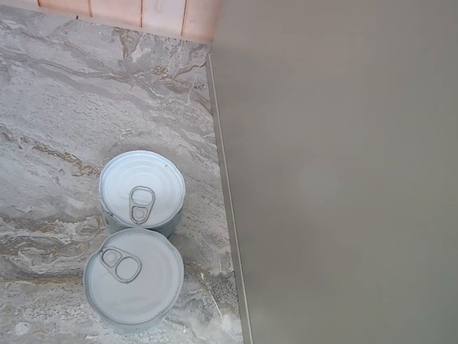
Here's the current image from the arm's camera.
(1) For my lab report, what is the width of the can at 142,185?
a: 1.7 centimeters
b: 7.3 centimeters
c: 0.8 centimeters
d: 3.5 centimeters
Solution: b
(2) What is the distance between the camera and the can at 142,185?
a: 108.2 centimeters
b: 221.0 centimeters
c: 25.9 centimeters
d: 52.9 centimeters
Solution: c
